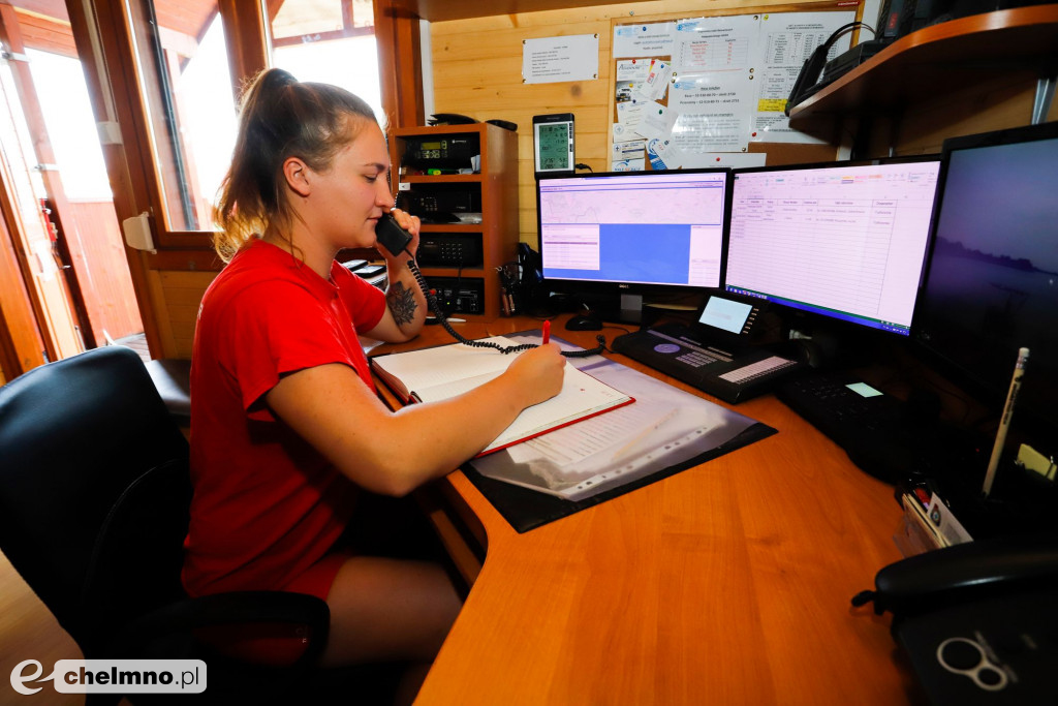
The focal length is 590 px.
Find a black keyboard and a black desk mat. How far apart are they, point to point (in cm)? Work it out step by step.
Black keyboard: at (869, 426), depth ≈ 102.5 cm
Black desk mat: at (555, 508), depth ≈ 86.0 cm
Gap in the image plane ≈ 56.0 cm
Depth gap = 102.5 - 86.0 = 16.5 cm
Distance = sqrt(gap in the image plane^2 + depth gap^2) = sqrt(56.0^2 + 16.5^2) = 58.4 cm
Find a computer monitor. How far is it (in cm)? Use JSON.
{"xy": [835, 238], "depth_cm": 125.6}
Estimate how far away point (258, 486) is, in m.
1.063
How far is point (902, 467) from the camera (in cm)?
91.1
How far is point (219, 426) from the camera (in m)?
1.040
